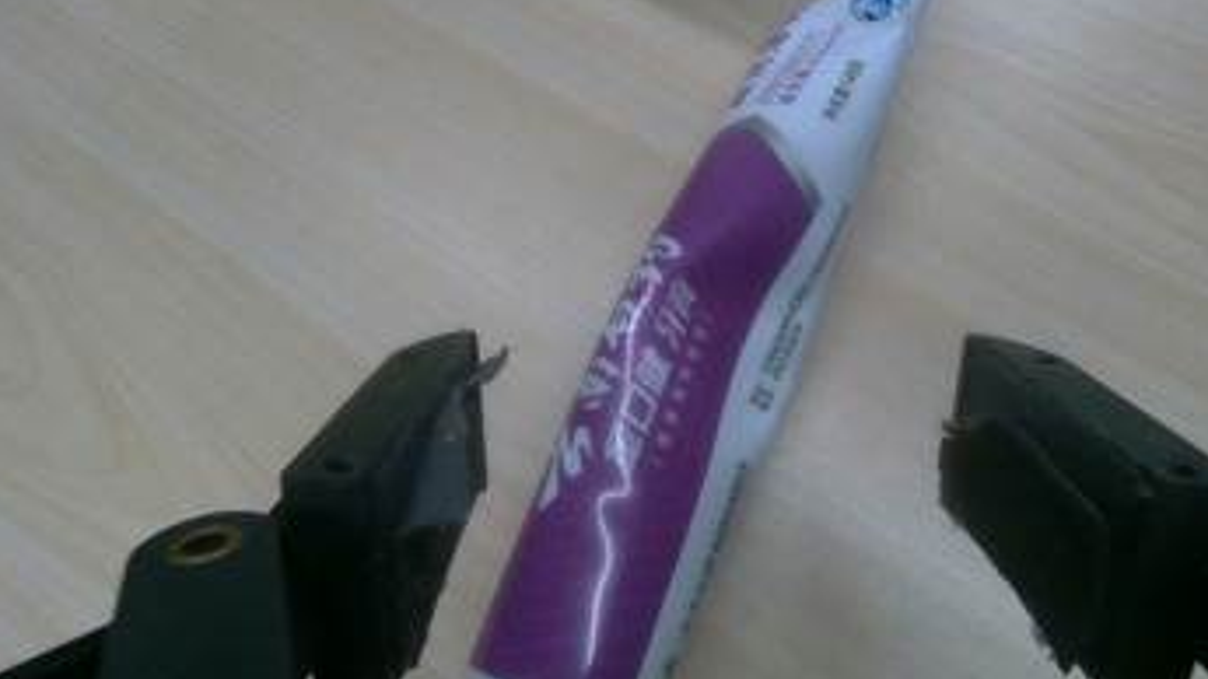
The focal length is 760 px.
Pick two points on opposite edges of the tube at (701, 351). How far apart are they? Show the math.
True size: about 3.8 cm
Opposite edges: (612, 314), (793, 389)
Size in pixels = sqrt((793 - 612)^2 + (389 - 314)^2) = 196 px
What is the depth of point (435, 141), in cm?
18.8
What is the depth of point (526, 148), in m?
0.186
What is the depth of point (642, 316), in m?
0.133
